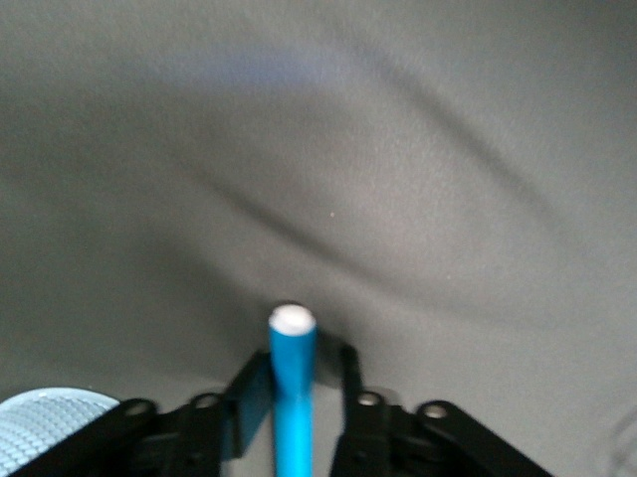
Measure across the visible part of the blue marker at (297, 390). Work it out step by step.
Real size ≈ 1.4 cm
Endpoints: (275, 390), (312, 390)
Apparent size = 312 − 275 = 37 px
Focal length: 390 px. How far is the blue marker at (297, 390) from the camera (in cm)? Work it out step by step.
Depth = focal length × real size ÷ apparent size = 390 × 1.4 ÷ 37 = 14.8 cm
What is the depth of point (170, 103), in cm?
12.6
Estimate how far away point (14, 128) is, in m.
0.126
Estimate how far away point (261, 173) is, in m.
0.135
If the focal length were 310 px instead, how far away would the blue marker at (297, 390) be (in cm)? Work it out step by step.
Depth = focal length × real size ÷ apparent size = 310 × 1.4 ÷ 37 = 11.7 cm
